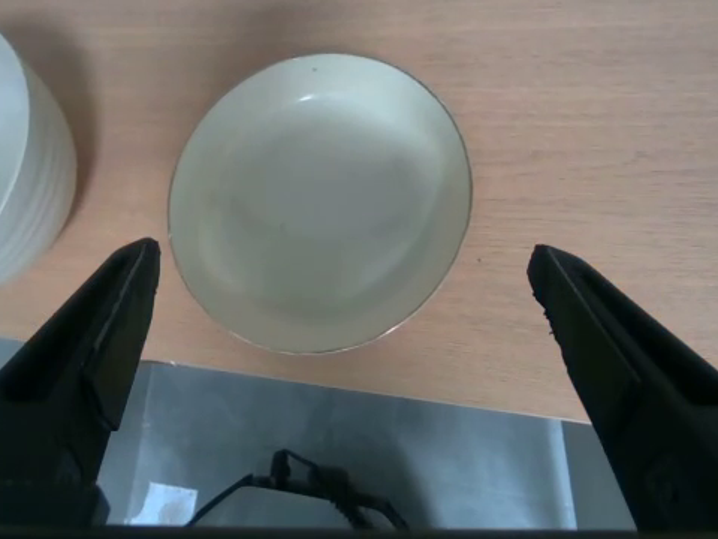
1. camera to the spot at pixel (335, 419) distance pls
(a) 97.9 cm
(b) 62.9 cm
a
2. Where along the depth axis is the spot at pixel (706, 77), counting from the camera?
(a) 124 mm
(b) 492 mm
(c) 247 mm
c
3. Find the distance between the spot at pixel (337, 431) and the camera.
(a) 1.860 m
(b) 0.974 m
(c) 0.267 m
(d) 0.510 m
b
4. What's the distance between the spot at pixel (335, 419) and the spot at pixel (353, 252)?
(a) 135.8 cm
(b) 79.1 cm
b
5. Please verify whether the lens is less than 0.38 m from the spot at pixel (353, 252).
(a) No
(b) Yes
b
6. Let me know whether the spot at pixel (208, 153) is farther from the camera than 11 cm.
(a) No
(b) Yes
b
